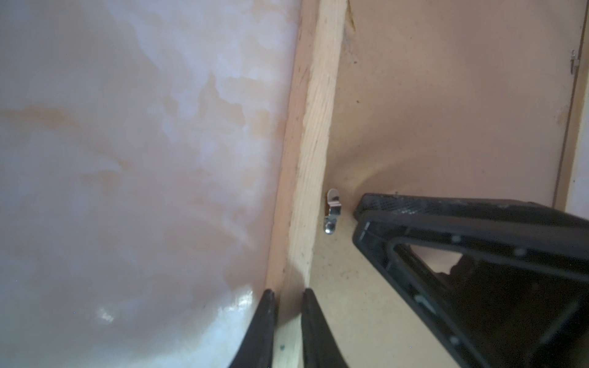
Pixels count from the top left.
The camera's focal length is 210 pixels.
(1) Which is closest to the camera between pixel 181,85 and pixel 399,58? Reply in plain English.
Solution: In the depth comparison of pixel 181,85 and pixel 399,58, the closer one is pixel 181,85.
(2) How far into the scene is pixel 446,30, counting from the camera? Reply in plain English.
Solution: Seen from the camera, pixel 446,30 lies at a depth of 140 mm.
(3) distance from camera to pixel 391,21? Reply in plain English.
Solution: The camera is separated from pixel 391,21 by 119 mm.
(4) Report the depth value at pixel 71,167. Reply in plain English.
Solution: Pixel 71,167 has a depth from the camera of 75 mm.
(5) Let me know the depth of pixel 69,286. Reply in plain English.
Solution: The camera sees pixel 69,286 at a depth of 78 mm.
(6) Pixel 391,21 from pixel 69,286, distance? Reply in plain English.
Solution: The Euclidean distance from pixel 391,21 to pixel 69,286 measures 194 mm.
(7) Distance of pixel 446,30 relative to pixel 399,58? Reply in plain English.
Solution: In the real scene, pixel 399,58 and pixel 446,30 are separated by 53 mm, point to point.
